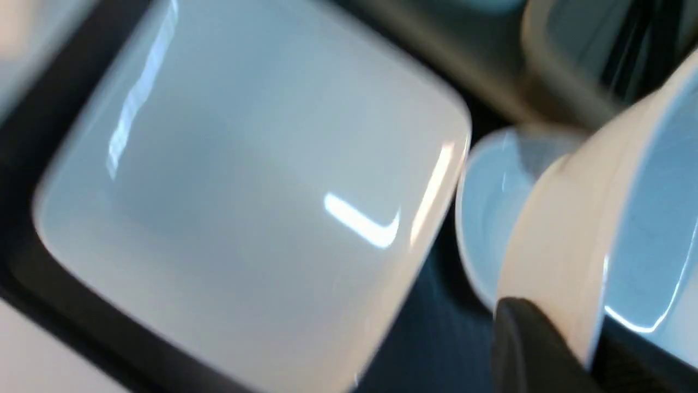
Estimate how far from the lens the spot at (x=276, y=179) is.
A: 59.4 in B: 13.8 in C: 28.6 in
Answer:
B: 13.8 in
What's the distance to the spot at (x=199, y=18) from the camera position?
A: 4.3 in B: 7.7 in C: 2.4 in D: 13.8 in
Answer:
D: 13.8 in
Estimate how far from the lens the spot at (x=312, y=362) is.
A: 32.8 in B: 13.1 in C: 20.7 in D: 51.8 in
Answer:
B: 13.1 in
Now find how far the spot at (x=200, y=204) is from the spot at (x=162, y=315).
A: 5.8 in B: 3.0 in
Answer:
B: 3.0 in
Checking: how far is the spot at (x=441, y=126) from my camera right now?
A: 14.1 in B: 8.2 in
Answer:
A: 14.1 in
